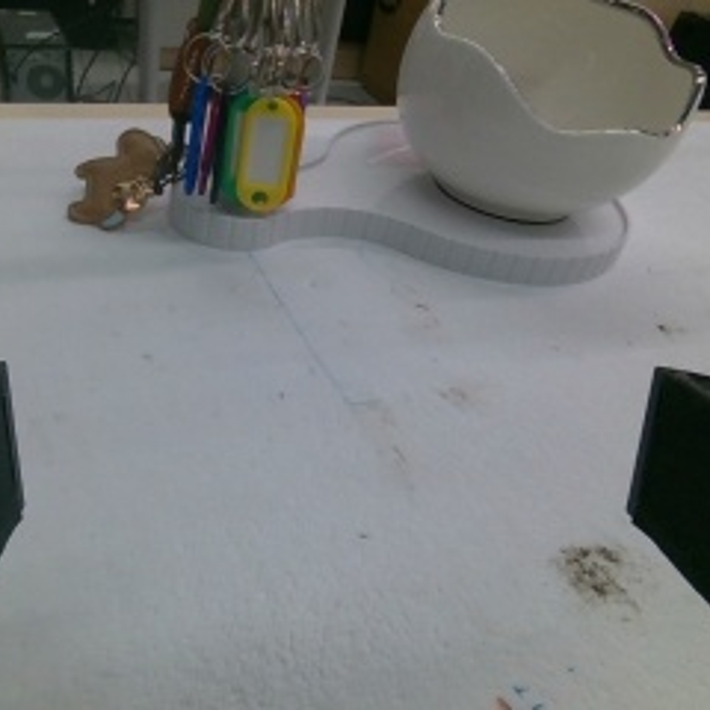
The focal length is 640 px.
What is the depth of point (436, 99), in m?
0.293
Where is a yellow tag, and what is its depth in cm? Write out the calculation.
Location: (270, 119)
Opposite edges: (263, 212), (274, 100)
Size in pixels = sqrt((274 - 263)^2 + (212 - 100)^2) = 113 px
True size ≈ 4.6 cm
Depth = focal length * true size / size in pixels = 640 * 4.6 / 113 = 26.1 cm
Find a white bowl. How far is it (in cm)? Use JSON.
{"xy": [548, 93], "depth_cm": 35.9}
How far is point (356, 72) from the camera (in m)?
2.653
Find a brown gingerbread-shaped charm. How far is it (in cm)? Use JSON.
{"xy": [122, 170], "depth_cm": 29.6}
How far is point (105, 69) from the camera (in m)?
2.222
